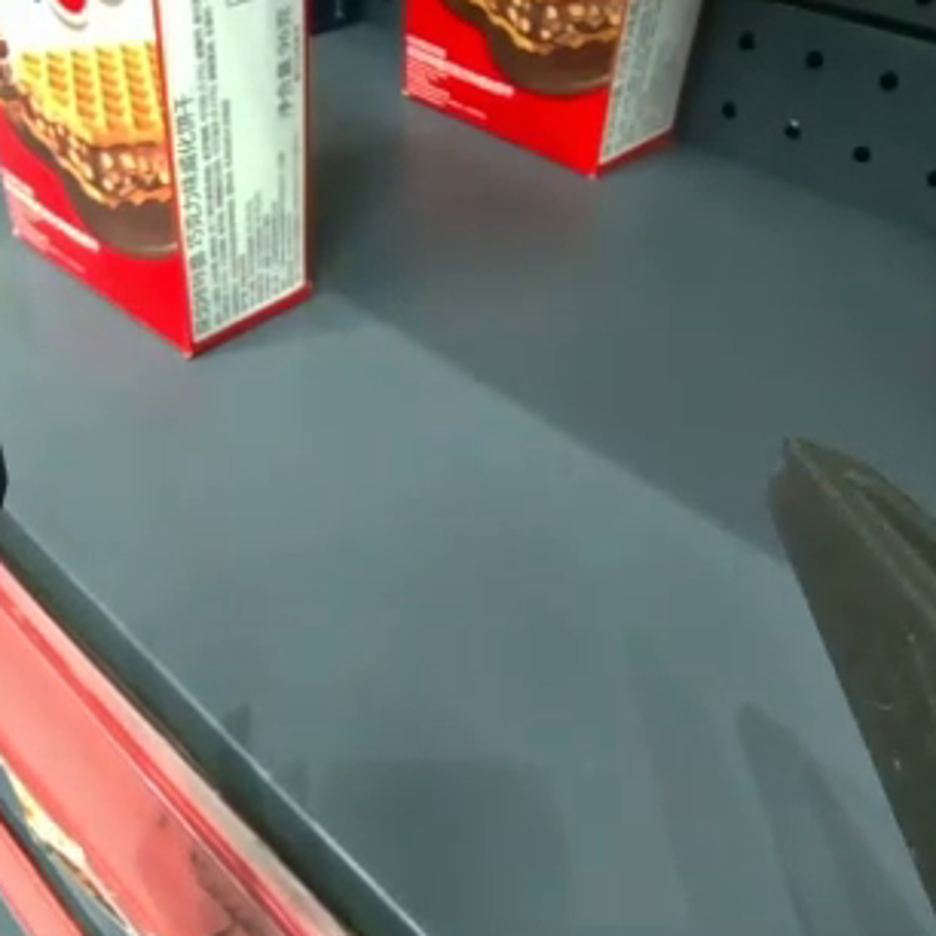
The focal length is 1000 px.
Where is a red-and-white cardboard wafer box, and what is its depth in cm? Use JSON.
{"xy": [549, 19], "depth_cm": 37.1}
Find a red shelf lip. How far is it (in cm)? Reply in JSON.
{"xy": [194, 885], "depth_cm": 21.3}
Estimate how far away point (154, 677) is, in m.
0.22
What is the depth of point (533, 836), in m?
0.19
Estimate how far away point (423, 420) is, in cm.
28.3
